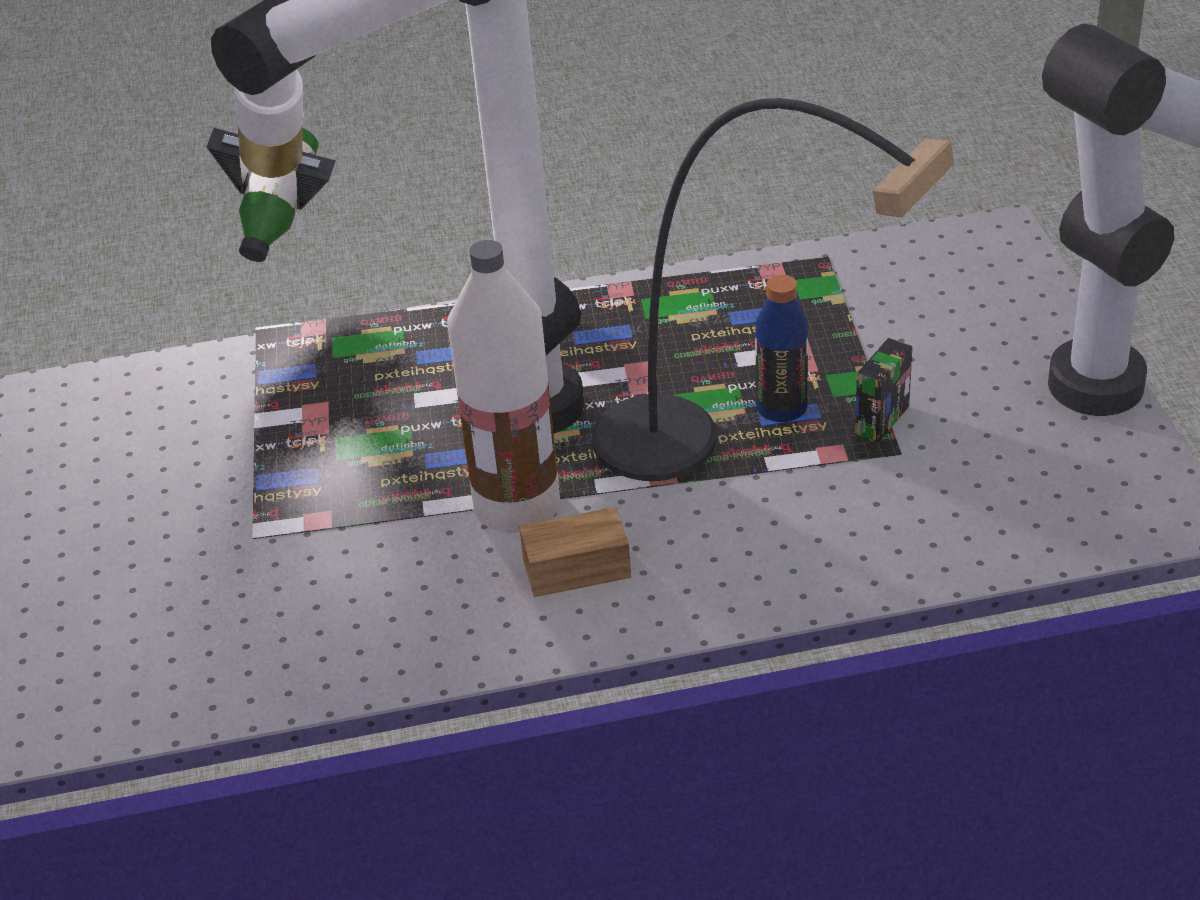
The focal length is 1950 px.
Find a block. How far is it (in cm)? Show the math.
Pixel: (575, 551)
Opposite edges: (524, 562), (627, 541)
Size in the image = √((627 - 524)² + (562 - 541)²) = 105 px
Physical size ≈ 10.0 cm
Depth = focal length · physical size / size in the image = 1950 · 10.0 / 105 = 185.7 cm
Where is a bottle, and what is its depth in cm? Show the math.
Pixel: (503, 395)
Opposite edges: (457, 391), (547, 380)
Size in the image = √((547 - 457)² + (391 - 380)²) = 91 px
Physical size ≈ 8.5 cm
Depth = focal length · physical size / size in the image = 1950 · 8.5 / 91 = 182.1 cm
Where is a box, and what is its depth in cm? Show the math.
Pixel: (883, 389)
Opposite edges: (880, 440), (885, 341)
Size in the image = √((885 - 880)² + (440 - 341)²) = 99 px
Physical size ≈ 10.1 cm
Depth = focal length · physical size / size in the image = 1950 · 10.1 / 99 = 198.9 cm
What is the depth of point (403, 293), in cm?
335.5
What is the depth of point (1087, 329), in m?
1.974
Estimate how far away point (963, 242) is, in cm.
225.9
